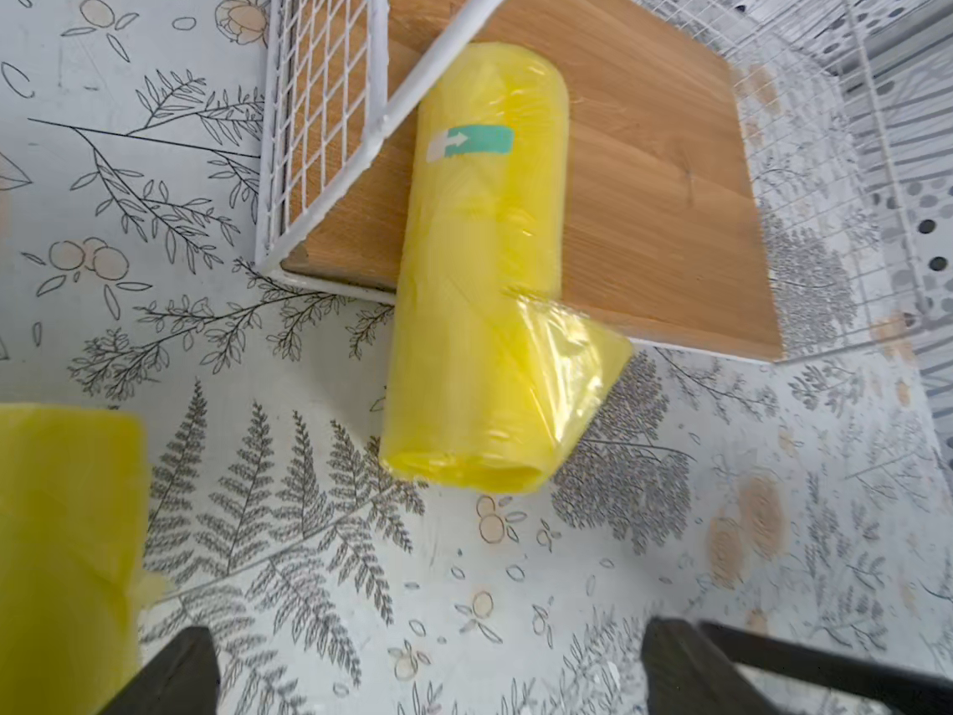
how much to move the arm left or right and up or down so it lines up with the yellow roll located at (x=502, y=369)
(Unit: centimeters) Just the number. Count right and down as positive.
+2.1, -0.8
Please estimate how far the yellow roll located at (x=502, y=369) lies ahead of the gripper tips along its pointing axis. (Unit: centimeters) Just the number.
7.0
